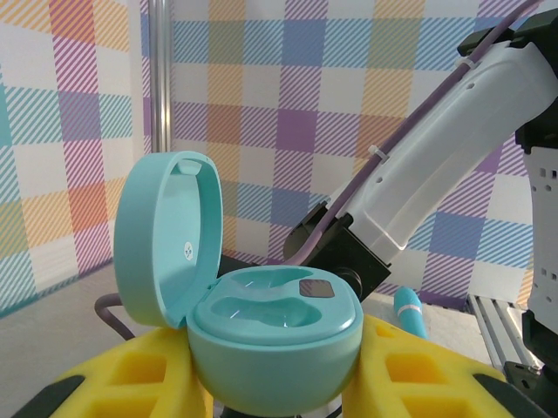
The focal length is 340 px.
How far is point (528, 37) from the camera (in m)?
0.23
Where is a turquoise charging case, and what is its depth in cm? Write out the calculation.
Location: (275, 330)
Endpoints: (121, 195), (339, 393)
Size in pixels = √((339 - 121)² + (393 - 195)²) = 294 px
True size ≈ 6.0 cm
Distance = focal length × true size / size in pixels = 340 × 6.0 / 294 = 6.9 cm
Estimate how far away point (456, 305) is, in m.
0.71
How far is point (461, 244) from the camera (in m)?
0.68
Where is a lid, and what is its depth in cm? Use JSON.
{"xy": [169, 215], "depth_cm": 8.9}
